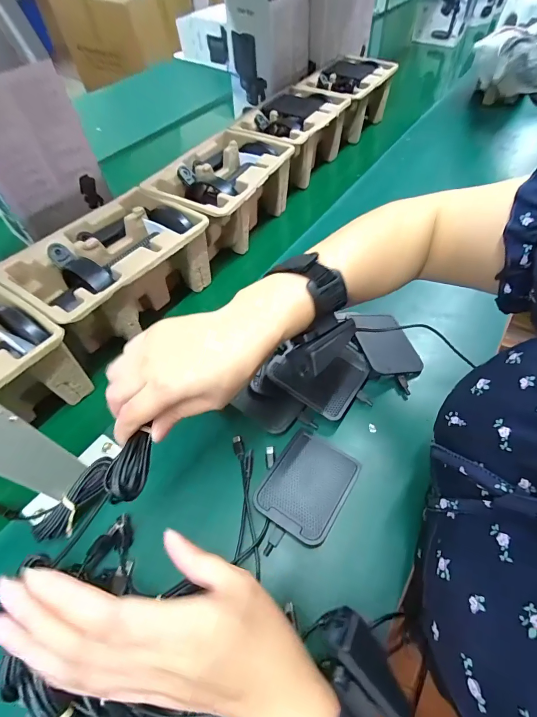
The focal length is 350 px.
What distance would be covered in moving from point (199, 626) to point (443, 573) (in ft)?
0.47

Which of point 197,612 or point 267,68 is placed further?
point 267,68

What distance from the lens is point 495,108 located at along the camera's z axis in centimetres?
83.1

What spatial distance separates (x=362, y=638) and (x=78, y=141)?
0.71 metres

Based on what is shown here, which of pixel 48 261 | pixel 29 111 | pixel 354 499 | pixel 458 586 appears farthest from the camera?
pixel 29 111

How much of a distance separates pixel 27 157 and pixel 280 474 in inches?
22.23

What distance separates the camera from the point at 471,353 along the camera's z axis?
0.46 meters

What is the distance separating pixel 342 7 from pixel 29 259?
89.5cm

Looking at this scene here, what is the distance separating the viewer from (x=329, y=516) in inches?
13.07

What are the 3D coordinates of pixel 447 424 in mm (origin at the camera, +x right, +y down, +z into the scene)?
(131, 49, 243)

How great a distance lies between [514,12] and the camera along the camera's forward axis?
98.6cm

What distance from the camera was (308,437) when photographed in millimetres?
385

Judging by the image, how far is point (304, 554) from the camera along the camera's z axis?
0.32m

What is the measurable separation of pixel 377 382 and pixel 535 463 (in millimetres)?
242

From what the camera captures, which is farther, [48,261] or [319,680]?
[48,261]

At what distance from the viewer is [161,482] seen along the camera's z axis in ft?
1.20

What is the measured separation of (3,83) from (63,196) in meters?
0.14

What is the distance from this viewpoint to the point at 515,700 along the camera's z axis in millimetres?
146

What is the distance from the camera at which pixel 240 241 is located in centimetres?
57.7

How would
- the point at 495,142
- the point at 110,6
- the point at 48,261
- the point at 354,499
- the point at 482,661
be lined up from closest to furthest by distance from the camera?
the point at 482,661, the point at 354,499, the point at 48,261, the point at 495,142, the point at 110,6

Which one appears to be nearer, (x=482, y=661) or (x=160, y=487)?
(x=482, y=661)

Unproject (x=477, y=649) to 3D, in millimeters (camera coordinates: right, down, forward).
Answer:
(107, 149, 167)

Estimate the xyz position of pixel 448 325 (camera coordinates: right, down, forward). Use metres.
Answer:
(0.258, -0.046, 0.478)
